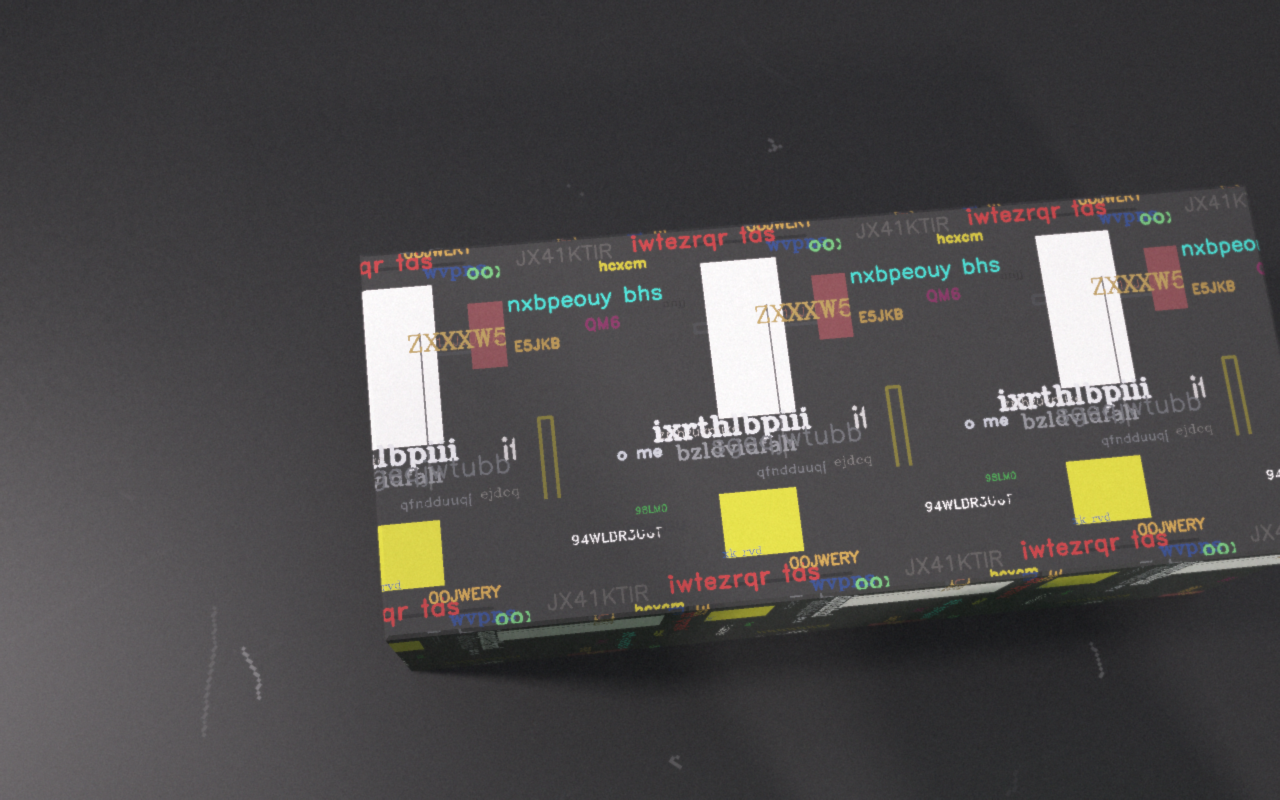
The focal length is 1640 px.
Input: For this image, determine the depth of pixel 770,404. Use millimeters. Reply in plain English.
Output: 325 mm, roughly.
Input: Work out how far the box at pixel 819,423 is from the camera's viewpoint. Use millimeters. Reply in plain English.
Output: 324 mm from the camera.
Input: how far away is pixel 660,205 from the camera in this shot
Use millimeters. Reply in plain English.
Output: Estimated at 403 mm.
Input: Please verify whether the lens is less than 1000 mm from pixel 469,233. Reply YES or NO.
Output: YES
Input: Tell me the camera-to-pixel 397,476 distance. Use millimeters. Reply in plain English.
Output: Its depth is about 317 mm.
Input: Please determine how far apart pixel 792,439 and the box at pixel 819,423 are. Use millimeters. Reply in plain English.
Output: The distance is about 6 mm.
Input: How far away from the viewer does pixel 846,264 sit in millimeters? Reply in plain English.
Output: Looks like 333 mm.
